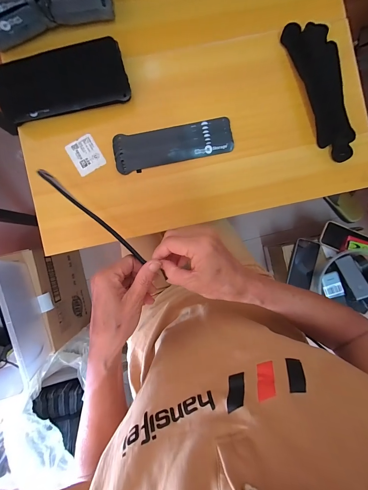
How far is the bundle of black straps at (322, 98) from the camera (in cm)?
40.1
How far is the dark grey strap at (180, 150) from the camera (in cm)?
40.3
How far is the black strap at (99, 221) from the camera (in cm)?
28.9
